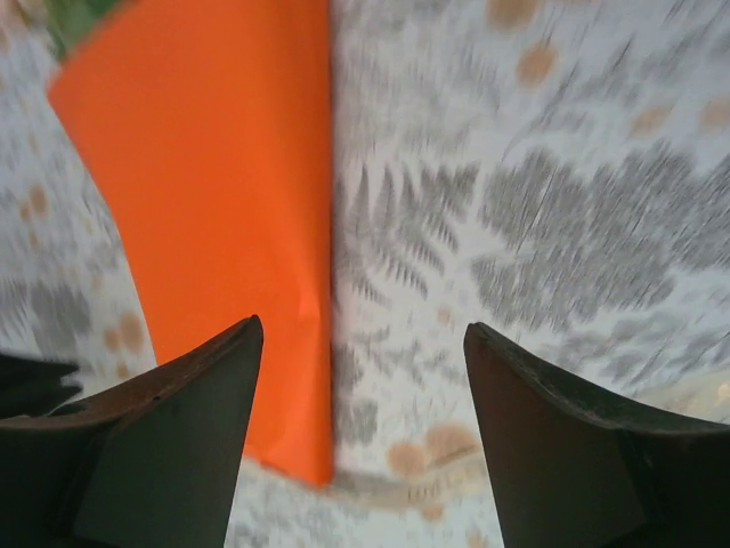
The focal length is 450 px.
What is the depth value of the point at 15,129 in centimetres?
Around 55.3 cm.
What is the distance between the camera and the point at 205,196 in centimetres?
Around 33.9 cm.
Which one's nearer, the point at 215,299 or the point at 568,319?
The point at 568,319.
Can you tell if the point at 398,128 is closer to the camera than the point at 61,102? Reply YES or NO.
YES.
